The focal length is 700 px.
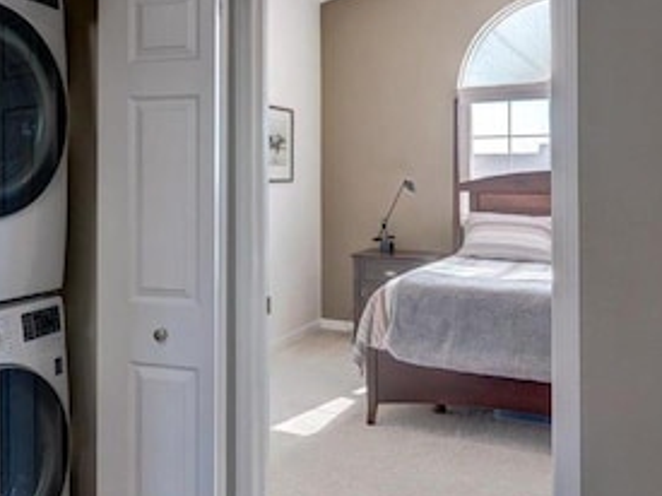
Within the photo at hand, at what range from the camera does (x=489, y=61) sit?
6.21 metres

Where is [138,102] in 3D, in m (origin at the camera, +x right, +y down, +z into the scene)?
(-0.61, -0.46, 2.11)

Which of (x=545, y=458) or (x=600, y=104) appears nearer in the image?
(x=600, y=104)

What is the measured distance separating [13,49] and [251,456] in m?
1.53

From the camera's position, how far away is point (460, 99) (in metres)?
6.25

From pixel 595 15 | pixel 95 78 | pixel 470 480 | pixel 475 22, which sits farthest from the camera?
pixel 475 22

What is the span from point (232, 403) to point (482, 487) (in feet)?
5.19

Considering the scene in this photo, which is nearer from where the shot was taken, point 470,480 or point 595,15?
point 595,15

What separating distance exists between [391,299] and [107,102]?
2.39 metres

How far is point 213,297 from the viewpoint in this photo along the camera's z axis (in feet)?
6.91

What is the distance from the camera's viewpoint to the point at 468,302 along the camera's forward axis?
399 cm

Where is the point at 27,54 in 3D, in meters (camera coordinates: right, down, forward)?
(-0.94, -0.60, 2.03)

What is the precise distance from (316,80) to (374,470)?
162 inches

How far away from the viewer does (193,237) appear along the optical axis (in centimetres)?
211

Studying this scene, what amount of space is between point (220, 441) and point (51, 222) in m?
0.86

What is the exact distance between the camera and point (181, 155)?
2.09m

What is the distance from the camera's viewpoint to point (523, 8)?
6089mm

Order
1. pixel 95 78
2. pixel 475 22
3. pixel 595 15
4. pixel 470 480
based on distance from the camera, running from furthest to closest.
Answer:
pixel 475 22 > pixel 470 480 > pixel 95 78 > pixel 595 15

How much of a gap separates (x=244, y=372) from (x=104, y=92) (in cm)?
103

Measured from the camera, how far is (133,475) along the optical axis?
2.20 meters

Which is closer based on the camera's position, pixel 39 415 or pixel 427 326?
pixel 39 415

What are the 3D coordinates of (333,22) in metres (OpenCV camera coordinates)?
(-0.01, -2.17, 6.69)

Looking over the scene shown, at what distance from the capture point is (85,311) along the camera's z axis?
2.57 m
